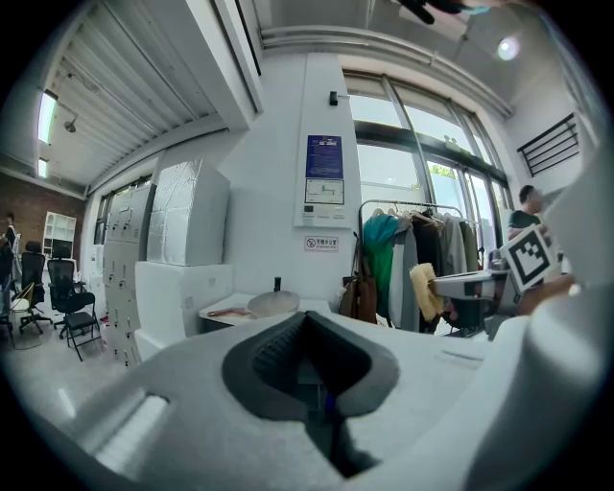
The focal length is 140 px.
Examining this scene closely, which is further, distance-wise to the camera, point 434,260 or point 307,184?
point 307,184

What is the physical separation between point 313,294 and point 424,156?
210.2cm

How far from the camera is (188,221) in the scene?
0.695 metres

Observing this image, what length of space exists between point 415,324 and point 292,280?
0.849 meters

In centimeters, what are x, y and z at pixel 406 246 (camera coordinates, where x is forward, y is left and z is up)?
(75.0, -58.5, -2.1)

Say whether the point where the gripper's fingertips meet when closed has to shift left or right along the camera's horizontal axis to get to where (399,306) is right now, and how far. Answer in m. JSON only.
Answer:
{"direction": "right", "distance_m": 0.538}

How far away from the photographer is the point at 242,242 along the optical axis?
43.44 inches

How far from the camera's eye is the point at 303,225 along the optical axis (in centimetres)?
105.8

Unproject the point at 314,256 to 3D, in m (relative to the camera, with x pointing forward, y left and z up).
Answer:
(1.074, -0.060, -0.098)

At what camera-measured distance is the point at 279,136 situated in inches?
46.78

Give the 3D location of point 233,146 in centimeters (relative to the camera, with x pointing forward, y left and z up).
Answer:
(121.2, 73.0, 98.1)

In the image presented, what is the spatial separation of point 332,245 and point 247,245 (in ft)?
2.156

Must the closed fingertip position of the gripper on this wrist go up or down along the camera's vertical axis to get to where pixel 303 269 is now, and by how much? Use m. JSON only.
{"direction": "down", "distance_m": 0.145}

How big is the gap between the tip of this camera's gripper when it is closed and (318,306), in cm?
88.3

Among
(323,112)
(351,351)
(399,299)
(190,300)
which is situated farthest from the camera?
(323,112)

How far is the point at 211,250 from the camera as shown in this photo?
909 millimetres

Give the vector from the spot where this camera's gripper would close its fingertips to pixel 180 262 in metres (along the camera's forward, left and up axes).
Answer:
(0.566, 0.725, -0.055)

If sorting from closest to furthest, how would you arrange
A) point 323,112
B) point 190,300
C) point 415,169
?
1. point 190,300
2. point 323,112
3. point 415,169

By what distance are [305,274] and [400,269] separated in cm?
64.1

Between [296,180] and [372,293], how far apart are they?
0.965 meters

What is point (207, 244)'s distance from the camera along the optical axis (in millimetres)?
865

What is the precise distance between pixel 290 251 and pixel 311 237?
0.193m

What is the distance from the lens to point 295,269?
106.9 centimetres

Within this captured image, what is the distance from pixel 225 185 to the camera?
102.4cm

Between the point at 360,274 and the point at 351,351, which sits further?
the point at 360,274

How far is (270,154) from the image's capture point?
117.2 centimetres
